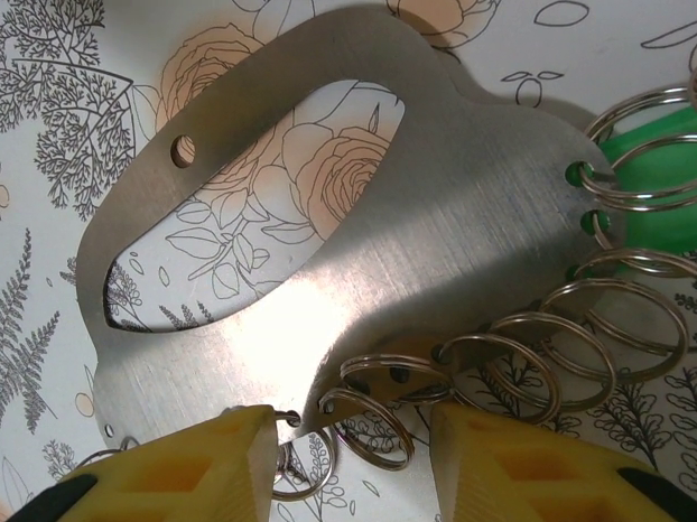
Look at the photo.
From pixel (x=406, y=224), how far is the green tag at pixel (x=648, y=157)? Answer in a sentence.
My estimate is 44 mm.
Distance from pixel (x=654, y=294) to pixel (x=405, y=84)? Answer in a sentence.
I'd say 59 mm.
Checking: how far is the green tag at pixel (x=648, y=157) from my camera right now? Tell me briefly.
Close to 72 mm.
Along the viewing direction, how far away is pixel (x=406, y=224)? Answer in a sentence.
It's 91 mm away.
the depth at pixel (x=201, y=229)? Tell me briefly.
112 mm or so.
What's farther from the viewpoint: pixel (x=131, y=295) or pixel (x=405, y=84)? Answer in a sentence.
Pixel (x=131, y=295) is deeper.
